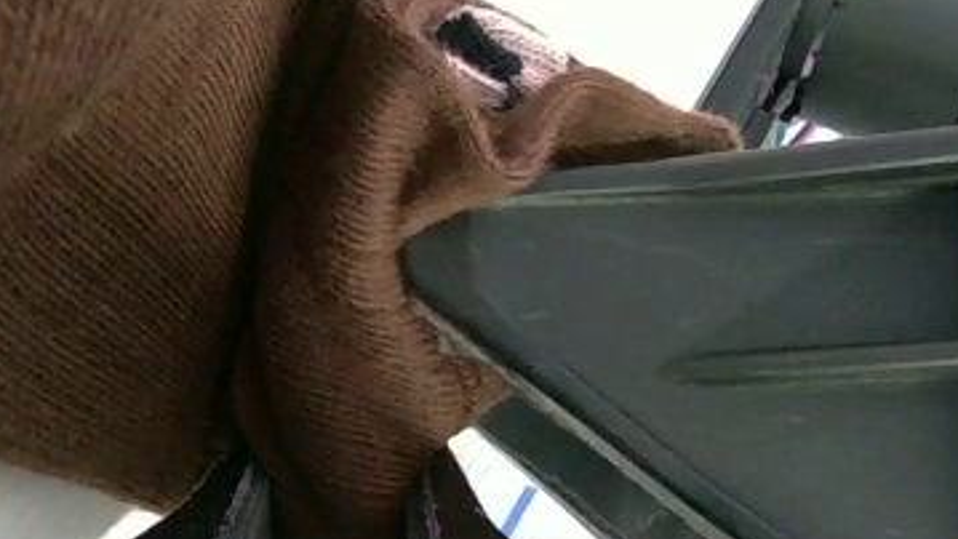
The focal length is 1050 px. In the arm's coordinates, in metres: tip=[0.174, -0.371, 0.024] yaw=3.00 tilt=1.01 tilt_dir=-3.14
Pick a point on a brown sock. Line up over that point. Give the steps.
Brown sock: at (62, 137)
Going straight down, the gripper lands at: (251, 402)
Gap right in the image ≈ -0.030 m
Gap up in the image ≈ 0.067 m
Image right, in the arm's axes = (cos(yaw), sin(yaw)) = (cos(3.00), sin(3.00)) = (-0.990, 0.141)
Image up, in the arm's axes = (-sin(yaw), cos(yaw)) = (-0.141, -0.990)
Move = gap right · image right + gap up · image up = -0.030 · (-0.990, 0.141) + 0.067 · (-0.141, -0.990) = (0.020, -0.071) m
Target = tip + move = (0.174, -0.371) + (0.020, -0.071) = (0.194, -0.442) m
Distance to move = √(0.020² + (-0.071)²) = 0.074 m
Lined up already (within 0.02 m)? 0.074 ≥ 0.02, so no
